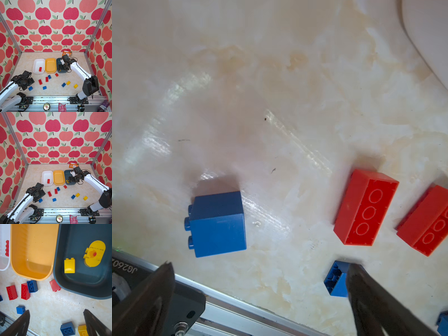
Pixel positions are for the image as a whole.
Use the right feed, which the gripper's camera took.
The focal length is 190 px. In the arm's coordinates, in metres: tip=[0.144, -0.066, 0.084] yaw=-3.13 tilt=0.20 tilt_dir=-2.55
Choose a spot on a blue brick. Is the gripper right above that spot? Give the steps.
Blue brick: pixel (218, 224)
Spot straight below the gripper: (245, 211)
Offset right in the image ≈ -0.020 m
Offset up in the image ≈ -0.005 m
Image right, in the arm's axes = (cos(yaw), sin(yaw)) = (cos(-3.13), sin(-3.13)) = (-1.000, -0.012)
Image up, in the arm's axes = (-sin(yaw), cos(yaw)) = (0.012, -1.000)
Move = offset right · image right + offset up · image up = -0.020 · (-1.000, -0.012) + (-0.005) · (0.012, -1.000) = (0.020, 0.005) m
Target = tip + move = (0.144, -0.066) + (0.020, 0.005) = (0.164, -0.061) m
Length of the move = √(0.020² + 0.005²) = 0.021 m
Lined up (within 0.02 m)? 0.021 ≥ 0.02, so no
